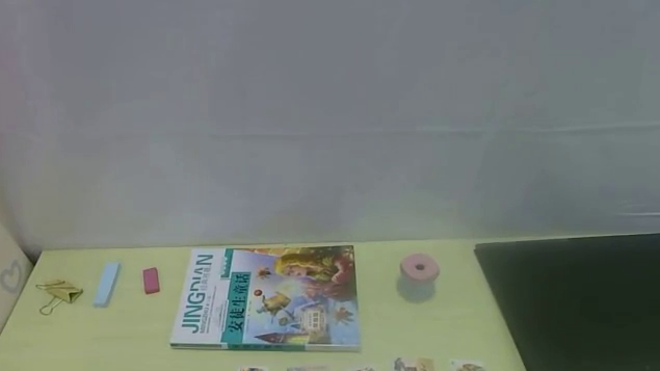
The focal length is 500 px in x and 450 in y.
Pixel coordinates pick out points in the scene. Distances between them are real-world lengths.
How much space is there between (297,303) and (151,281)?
8.35 inches

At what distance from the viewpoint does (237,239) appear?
669 mm

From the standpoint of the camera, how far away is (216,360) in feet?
1.865

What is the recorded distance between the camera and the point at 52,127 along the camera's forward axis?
1.857 feet

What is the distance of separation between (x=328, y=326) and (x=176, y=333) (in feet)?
0.628

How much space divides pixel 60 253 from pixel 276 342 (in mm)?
384

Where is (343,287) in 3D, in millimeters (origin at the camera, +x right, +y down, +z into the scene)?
(17, 148, 645)

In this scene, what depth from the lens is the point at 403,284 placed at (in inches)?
25.21

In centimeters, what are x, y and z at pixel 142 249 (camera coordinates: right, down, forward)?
(-27.8, 10.4, 70.1)

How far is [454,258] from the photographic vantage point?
690mm

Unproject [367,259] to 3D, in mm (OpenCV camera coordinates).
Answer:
(50, 112, 680)

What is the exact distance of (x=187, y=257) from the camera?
68.1 cm

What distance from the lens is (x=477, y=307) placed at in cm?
63.2

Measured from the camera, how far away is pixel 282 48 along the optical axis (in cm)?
52.3

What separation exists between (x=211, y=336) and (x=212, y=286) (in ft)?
0.265

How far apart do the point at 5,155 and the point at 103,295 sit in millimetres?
243

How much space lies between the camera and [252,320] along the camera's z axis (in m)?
0.602
